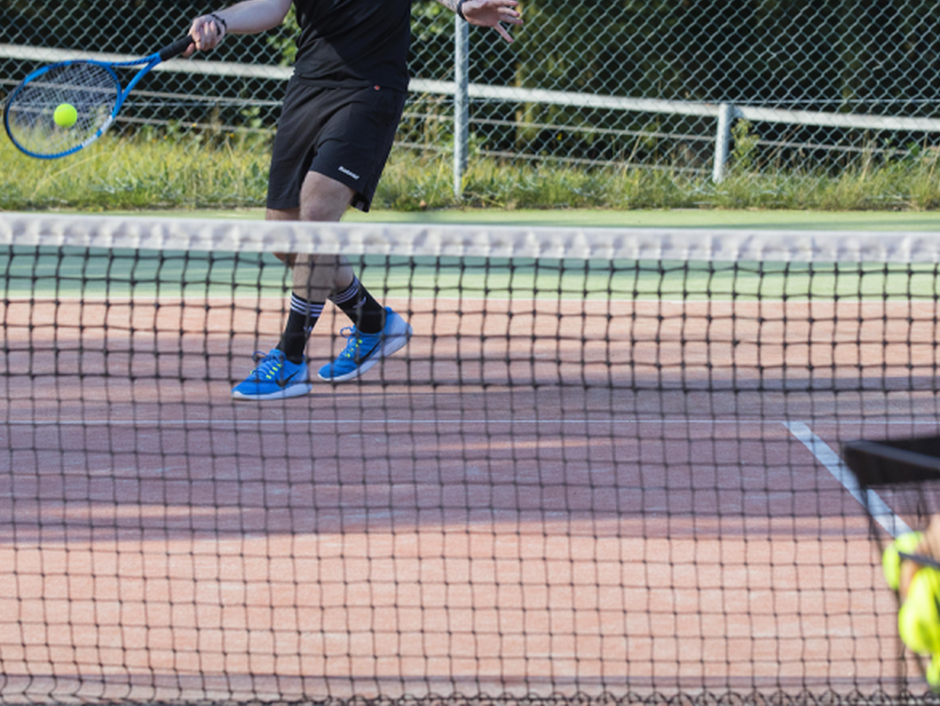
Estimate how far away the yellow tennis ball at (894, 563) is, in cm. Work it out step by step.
Opposite edges: (915, 531), (889, 588)
Physical size ≈ 10.5 cm
Size in the image = sqrt((915 - 889)^2 + (588 - 531)^2) = 63 px
Focal length ≈ 5680 px
Distance = focal length * physical size / size in the image = 5680 * 10.5 / 63 = 946.7 cm
